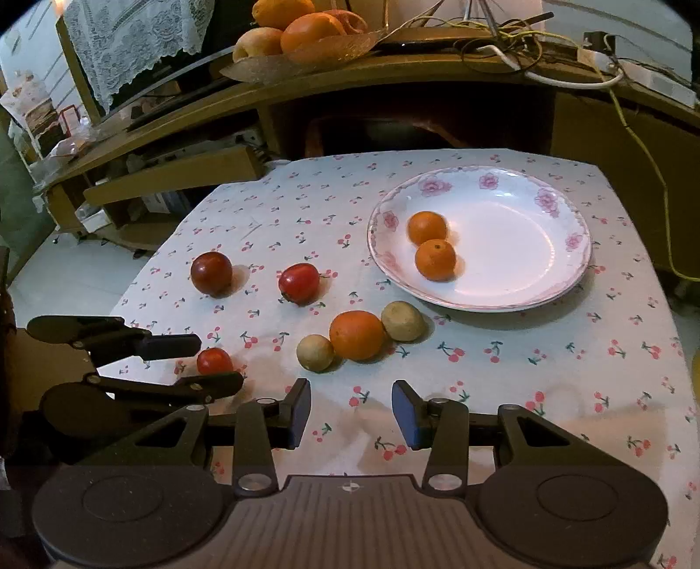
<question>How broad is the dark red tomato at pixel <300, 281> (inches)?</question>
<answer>~1.3 inches.</answer>
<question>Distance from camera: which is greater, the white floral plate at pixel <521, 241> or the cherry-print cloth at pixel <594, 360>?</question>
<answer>The white floral plate.</answer>
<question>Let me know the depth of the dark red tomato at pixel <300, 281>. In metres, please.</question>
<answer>~0.251 metres.</answer>
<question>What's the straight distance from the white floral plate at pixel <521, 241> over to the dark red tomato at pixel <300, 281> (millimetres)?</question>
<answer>~184 millimetres.</answer>
